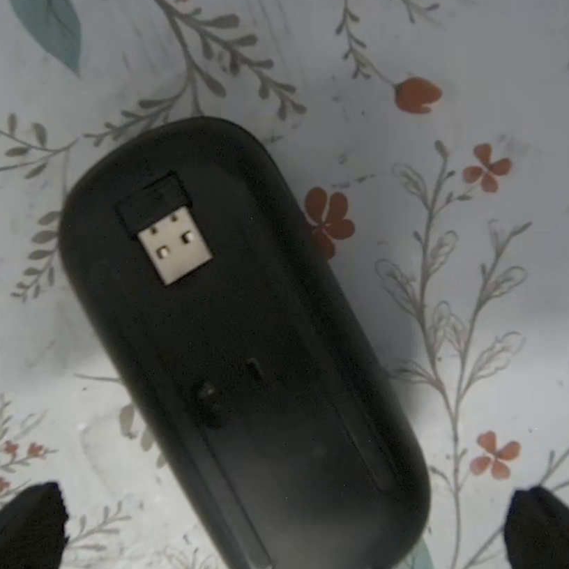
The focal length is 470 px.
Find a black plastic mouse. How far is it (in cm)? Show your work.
Position in the image: (210, 293)
Opposite edges: (149, 425), (355, 317)
Size in the image = sqrt((355 - 149)^2 + (425 - 317)^2) = 233 px
Actual size ≈ 5.2 cm
Distance = focal length * actual size / size in the image = 470 * 5.2 / 233 = 10.5 cm
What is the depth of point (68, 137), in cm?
12.5
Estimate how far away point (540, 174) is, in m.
0.128
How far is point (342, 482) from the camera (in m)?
0.105
